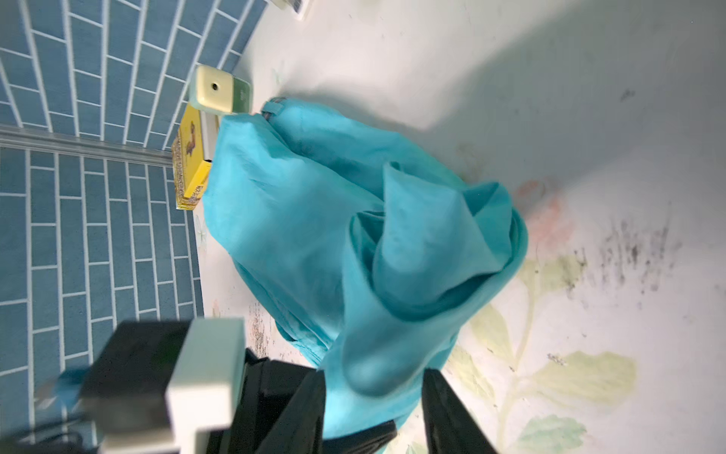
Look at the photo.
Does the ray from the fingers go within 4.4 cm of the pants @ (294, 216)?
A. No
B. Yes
A
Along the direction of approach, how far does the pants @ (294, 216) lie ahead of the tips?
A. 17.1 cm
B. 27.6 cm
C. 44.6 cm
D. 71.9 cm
A
